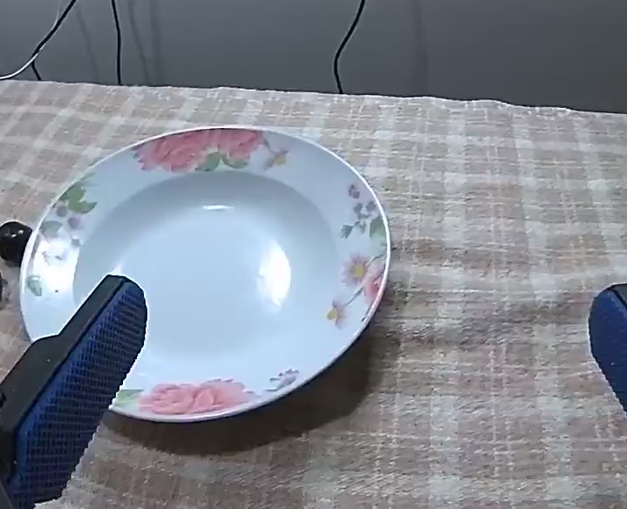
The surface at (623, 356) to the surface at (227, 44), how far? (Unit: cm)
About 51.9 cm, straight-line.

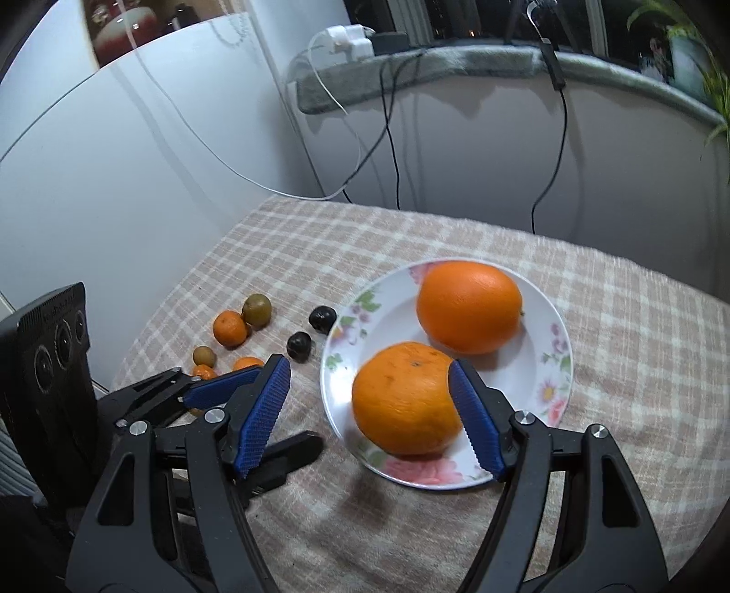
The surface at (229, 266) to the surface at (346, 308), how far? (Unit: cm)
About 24.9 cm, straight-line.

